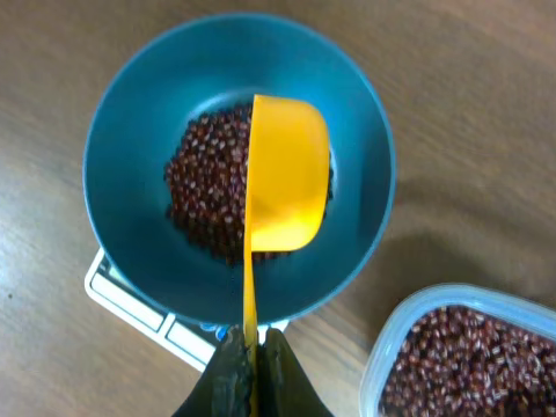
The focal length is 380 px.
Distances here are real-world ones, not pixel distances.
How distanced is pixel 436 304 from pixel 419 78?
0.175 metres

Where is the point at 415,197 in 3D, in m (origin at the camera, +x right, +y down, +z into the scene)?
(0.105, -0.008, 0.294)

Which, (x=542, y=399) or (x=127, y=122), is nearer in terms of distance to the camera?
(x=127, y=122)

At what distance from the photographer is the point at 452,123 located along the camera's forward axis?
29.4 centimetres

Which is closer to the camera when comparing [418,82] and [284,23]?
[284,23]

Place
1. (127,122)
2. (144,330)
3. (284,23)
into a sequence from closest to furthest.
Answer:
(284,23), (127,122), (144,330)

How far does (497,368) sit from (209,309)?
0.636 ft

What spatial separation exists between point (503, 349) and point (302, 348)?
0.136 m

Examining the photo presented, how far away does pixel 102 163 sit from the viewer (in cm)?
21.3

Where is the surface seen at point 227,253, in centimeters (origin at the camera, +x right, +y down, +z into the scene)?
(-3.5, 3.0, 25.6)

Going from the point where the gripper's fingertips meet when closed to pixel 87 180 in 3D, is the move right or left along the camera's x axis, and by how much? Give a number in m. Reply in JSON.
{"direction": "left", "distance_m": 0.101}

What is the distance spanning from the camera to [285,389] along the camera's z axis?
6.3 cm

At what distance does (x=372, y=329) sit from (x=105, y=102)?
0.800 ft

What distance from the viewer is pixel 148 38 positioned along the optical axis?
310mm

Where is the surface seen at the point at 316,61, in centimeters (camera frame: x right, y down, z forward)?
(2.2, -8.2, 21.2)

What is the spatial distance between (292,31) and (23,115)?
256 mm

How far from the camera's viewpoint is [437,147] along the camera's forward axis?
0.964 ft

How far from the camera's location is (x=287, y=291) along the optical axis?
0.222 meters

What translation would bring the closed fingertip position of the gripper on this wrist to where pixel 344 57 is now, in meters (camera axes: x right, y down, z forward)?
(0.039, -0.113, 0.100)

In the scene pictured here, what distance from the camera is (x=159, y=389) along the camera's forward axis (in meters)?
0.302

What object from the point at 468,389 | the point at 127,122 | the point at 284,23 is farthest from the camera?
the point at 468,389

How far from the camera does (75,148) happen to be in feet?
1.020

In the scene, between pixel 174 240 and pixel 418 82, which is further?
pixel 418 82

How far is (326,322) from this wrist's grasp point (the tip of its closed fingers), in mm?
212

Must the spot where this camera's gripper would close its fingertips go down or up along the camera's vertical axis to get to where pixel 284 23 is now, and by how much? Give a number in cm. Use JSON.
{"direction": "up", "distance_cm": 13.2}

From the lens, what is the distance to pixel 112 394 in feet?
1.000

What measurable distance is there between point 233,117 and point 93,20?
0.555ft
